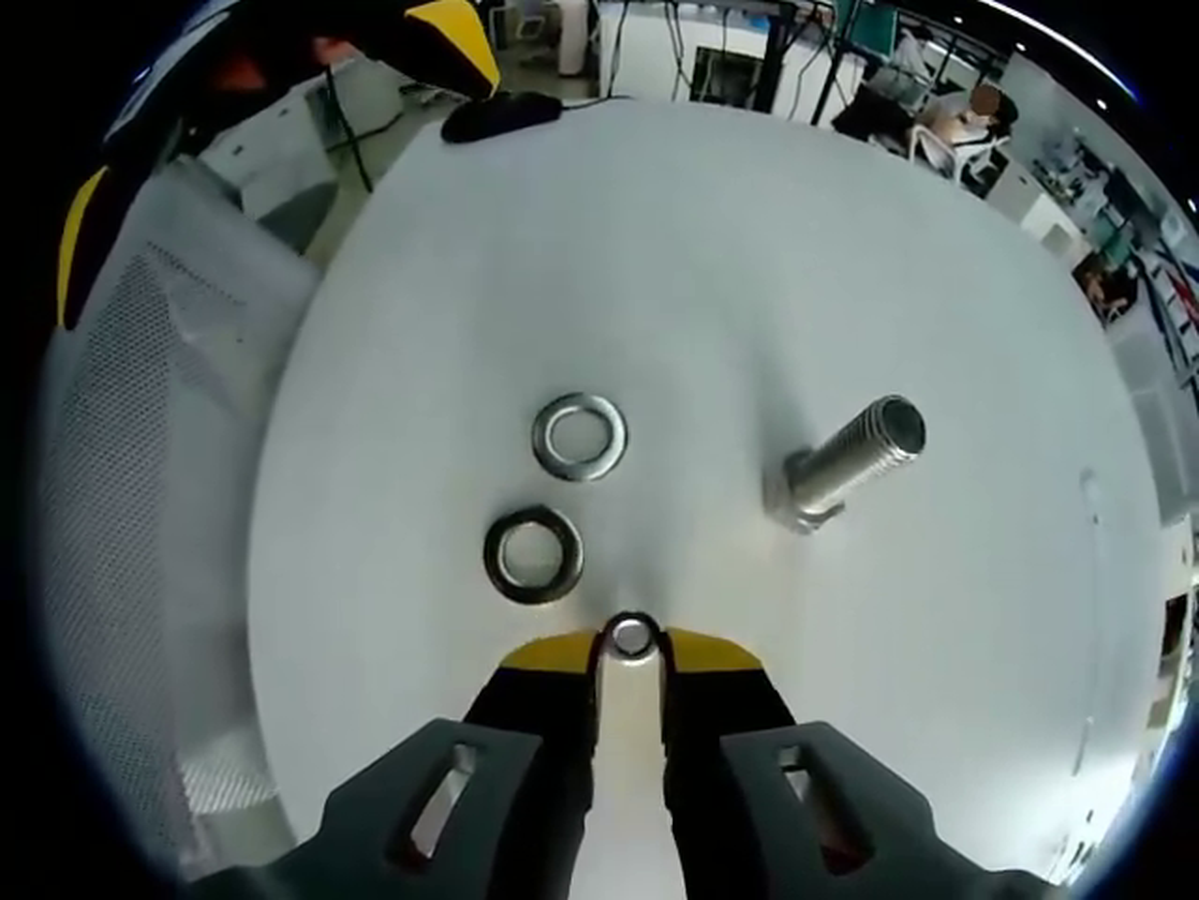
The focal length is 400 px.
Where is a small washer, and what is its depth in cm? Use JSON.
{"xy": [572, 469], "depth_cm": 14.4}
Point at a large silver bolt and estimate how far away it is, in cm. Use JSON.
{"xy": [881, 441], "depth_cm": 8.3}
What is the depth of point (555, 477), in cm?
14.4
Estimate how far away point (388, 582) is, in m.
0.128
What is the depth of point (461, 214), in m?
0.204
